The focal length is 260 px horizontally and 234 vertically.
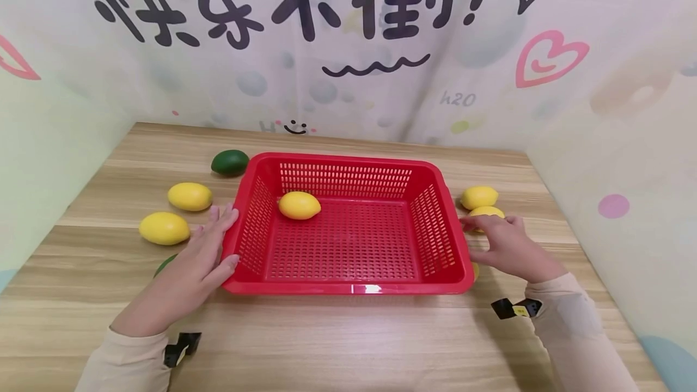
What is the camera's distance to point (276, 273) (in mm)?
437

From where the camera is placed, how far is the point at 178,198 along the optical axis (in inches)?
18.13

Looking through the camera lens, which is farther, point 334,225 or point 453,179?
point 453,179

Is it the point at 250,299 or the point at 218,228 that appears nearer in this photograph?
the point at 218,228

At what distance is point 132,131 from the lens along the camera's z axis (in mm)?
593

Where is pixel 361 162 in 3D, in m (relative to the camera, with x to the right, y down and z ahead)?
(0.022, -0.069, 0.486)

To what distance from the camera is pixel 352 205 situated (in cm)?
54.0

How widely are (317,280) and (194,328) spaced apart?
7.43 inches

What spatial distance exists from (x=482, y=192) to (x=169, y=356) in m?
0.584

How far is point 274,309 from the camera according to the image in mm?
406

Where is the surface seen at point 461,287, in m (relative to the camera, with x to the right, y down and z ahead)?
(0.156, 0.140, 0.362)

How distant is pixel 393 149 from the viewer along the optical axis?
673 mm

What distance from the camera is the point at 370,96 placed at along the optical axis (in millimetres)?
552

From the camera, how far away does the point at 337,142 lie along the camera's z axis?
0.666 meters

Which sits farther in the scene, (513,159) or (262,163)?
(513,159)

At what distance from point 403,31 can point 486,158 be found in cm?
41.4

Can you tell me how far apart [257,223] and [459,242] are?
0.325m

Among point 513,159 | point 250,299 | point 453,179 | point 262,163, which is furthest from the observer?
point 513,159

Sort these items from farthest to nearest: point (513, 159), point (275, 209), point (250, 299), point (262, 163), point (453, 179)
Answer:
point (513, 159)
point (453, 179)
point (275, 209)
point (262, 163)
point (250, 299)

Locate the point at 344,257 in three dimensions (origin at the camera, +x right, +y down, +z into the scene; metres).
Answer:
(-0.009, 0.123, 0.467)

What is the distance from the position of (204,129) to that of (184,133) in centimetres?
4.5

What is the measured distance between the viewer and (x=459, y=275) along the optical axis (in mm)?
376

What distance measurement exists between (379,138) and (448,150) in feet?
0.622
